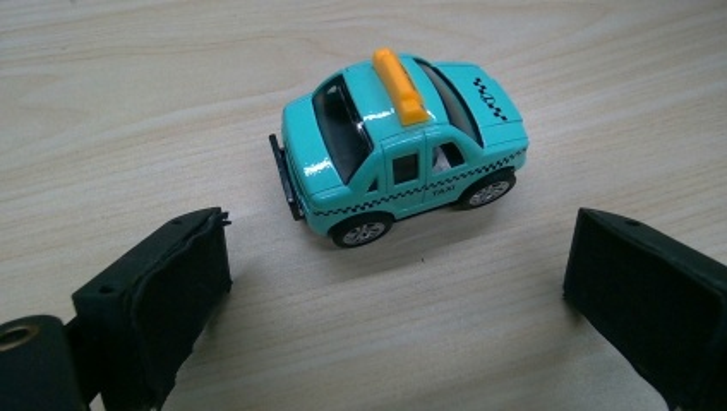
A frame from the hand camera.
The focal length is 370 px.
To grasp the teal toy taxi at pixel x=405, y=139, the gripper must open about 4.0 cm.
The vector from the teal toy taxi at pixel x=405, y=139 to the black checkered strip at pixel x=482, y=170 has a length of 2.6 cm.
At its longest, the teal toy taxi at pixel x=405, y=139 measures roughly 6.5 cm.
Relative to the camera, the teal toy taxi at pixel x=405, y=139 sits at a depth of 8.2 cm.
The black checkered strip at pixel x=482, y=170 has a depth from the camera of 9.5 cm.
